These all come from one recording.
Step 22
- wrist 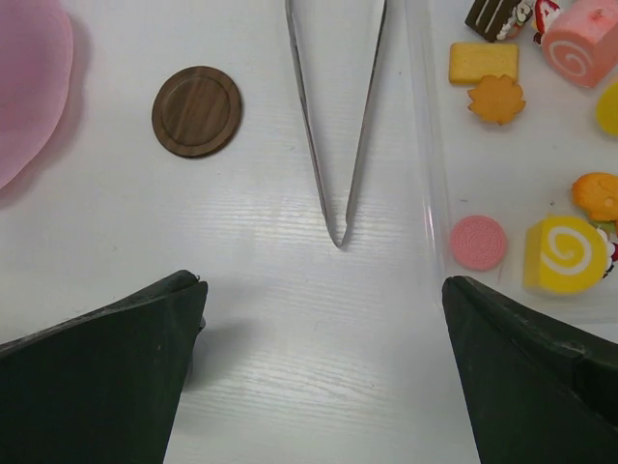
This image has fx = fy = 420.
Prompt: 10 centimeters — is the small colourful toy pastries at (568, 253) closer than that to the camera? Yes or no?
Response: no

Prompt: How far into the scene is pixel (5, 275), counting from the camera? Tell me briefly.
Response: Maybe 42.2 centimeters.

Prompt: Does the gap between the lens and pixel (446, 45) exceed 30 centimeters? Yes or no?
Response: yes

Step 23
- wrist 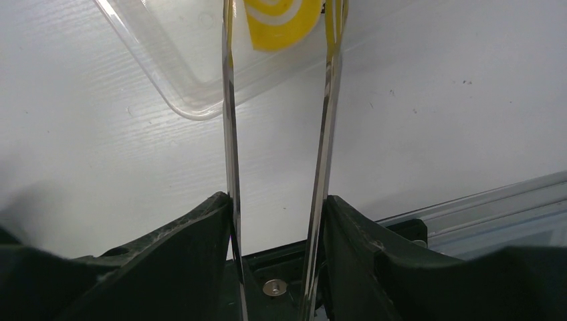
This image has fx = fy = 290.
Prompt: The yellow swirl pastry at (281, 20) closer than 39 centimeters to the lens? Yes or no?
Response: yes

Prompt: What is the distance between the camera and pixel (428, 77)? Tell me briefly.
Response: Maybe 23.4 centimeters.

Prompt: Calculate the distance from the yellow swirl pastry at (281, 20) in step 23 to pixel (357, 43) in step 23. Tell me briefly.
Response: Looks like 7.5 centimeters.

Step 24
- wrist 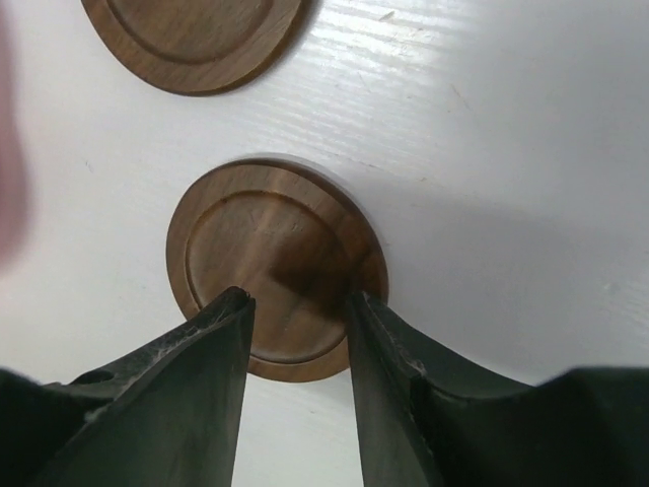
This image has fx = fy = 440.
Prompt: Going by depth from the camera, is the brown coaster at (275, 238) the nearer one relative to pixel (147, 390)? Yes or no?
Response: no

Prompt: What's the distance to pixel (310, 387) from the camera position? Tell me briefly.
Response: I'd say 18.3 centimeters.

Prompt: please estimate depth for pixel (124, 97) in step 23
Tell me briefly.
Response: About 22.0 centimeters from the camera.

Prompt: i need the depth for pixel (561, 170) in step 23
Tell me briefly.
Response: It's roughly 30.3 centimeters from the lens.

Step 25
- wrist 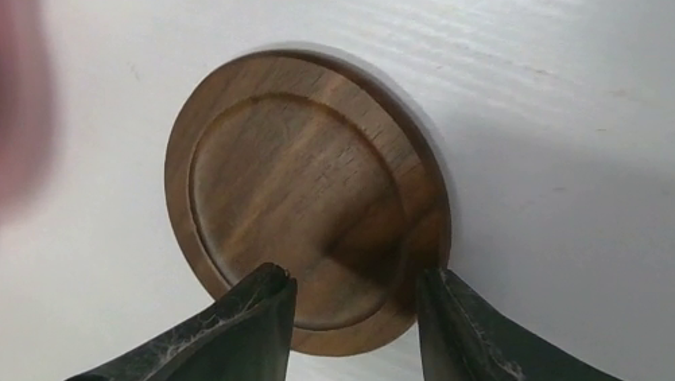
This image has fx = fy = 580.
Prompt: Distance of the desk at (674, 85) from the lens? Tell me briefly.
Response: Roughly 11.6 centimeters.

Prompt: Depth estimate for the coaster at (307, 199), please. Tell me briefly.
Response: The camera is 15.8 centimeters from the coaster at (307, 199).

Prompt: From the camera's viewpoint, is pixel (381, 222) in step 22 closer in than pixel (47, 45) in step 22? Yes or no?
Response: yes

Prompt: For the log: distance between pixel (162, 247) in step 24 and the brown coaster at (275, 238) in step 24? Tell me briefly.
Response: Around 5.5 centimeters.

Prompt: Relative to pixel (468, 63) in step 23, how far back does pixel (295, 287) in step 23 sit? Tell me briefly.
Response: My estimate is 11.6 centimeters.

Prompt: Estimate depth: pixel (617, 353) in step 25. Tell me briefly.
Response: It's 14.0 centimeters away.

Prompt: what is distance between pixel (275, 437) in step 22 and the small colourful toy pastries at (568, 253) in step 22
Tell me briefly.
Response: Straight line: 27.2 centimeters.

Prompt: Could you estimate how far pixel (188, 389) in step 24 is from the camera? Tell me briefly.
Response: Its depth is about 7.4 centimeters.

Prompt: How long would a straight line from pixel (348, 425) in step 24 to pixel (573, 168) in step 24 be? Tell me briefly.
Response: 12.9 centimeters

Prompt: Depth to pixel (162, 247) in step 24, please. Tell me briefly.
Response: The camera is 18.1 centimeters from pixel (162, 247) in step 24.

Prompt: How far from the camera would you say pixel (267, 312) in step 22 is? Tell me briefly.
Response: It's 36.5 centimeters away.

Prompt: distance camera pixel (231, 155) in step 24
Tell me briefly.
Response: Somewhere near 15.6 centimeters.

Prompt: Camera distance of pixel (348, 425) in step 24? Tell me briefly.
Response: 18.5 centimeters, roughly.

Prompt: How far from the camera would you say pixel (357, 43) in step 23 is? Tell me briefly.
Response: Its depth is about 21.5 centimeters.

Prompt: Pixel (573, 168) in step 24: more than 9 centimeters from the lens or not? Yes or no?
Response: yes

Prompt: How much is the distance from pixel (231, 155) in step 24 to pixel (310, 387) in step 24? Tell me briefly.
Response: ~9.9 centimeters

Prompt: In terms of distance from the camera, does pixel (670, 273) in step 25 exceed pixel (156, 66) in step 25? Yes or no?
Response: no

